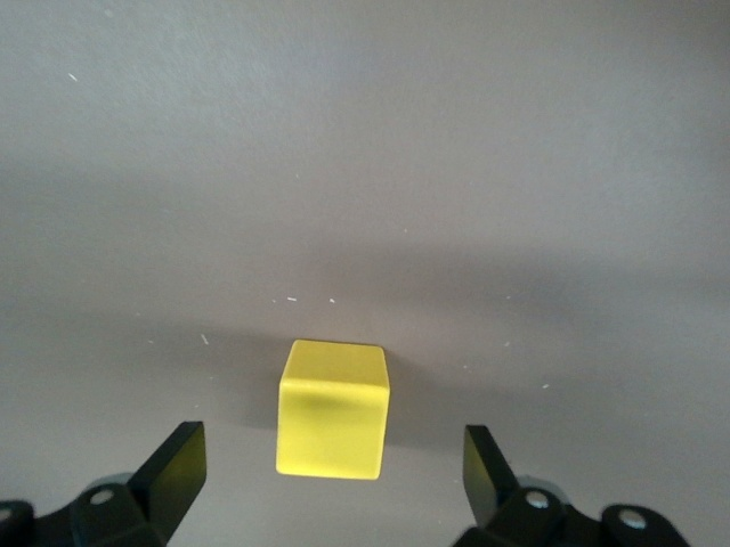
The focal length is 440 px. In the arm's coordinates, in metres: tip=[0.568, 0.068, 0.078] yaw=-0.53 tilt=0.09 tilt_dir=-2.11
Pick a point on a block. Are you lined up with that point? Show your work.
Block: at (332, 410)
Spot straight below the gripper: (343, 389)
Gap right in the image: about -0.006 m
Gap up in the image: about -0.010 m
Image right, in the arm's axes = (cos(yaw), sin(yaw)) = (cos(-0.53), sin(-0.53)) = (0.863, -0.506)
Image up, in the arm's axes = (-sin(yaw), cos(yaw)) = (0.506, 0.863)
Move = gap right * image right + gap up * image up = -0.006 * (0.863, -0.506) + (-0.010) * (0.506, 0.863) = (-0.010, -0.006) m
New position = tip + move = (0.568, 0.068) + (-0.010, -0.006) = (0.558, 0.062) m
Length of the move = sqrt((-0.010)^2 + (-0.006)^2) = 0.012 m
Lined up (within 0.02 m)? 0.012 < 0.02, so yes
